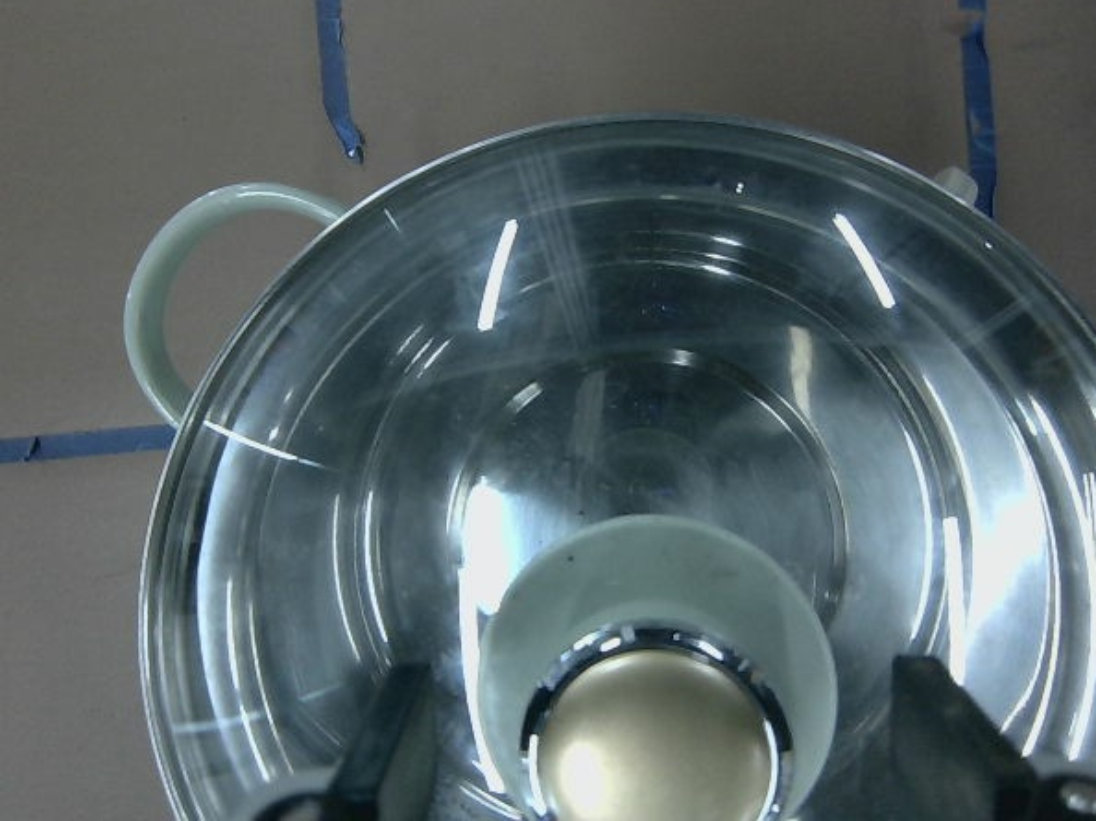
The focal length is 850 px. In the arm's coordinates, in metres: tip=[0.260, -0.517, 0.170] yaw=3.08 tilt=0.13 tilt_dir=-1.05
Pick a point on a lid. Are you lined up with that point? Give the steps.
Lid: at (908, 447)
Where the gripper would land: (659, 693)
Gap right in the image ≈ 0.074 m
Gap up in the image ≈ 0.038 m
Image right, in the arm's axes = (cos(yaw), sin(yaw)) = (cos(3.08), sin(3.08)) = (-0.998, 0.062)
Image up, in the arm's axes = (-sin(yaw), cos(yaw)) = (-0.062, -0.998)
Move = gap right · image right + gap up · image up = 0.074 · (-0.998, 0.062) + 0.038 · (-0.062, -0.998) = (-0.076, -0.033) m
New position = tip + move = (0.260, -0.517) + (-0.076, -0.033) = (0.184, -0.550) m
Distance to move = √((-0.076)² + (-0.033)²) = 0.083 m
Lined up (within 0.02 m)? 0.083 ≥ 0.02, so no
